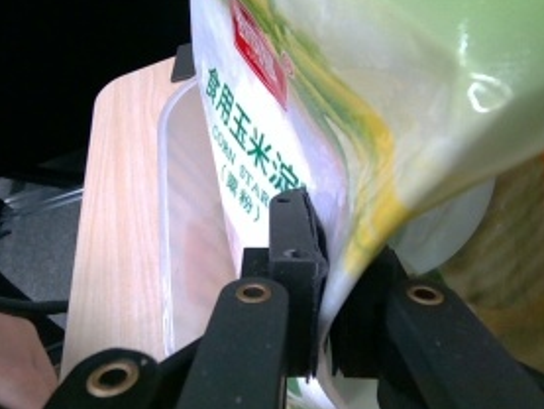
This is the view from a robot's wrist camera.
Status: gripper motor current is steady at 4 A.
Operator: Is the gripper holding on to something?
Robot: Yes, it is gripping a bag between its jaws.
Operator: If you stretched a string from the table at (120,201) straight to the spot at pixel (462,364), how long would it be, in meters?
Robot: 0.273
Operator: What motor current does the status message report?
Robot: 4 A
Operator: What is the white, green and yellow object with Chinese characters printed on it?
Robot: A bag of corn starch
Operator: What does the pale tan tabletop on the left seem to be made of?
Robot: Wood or wood laminate
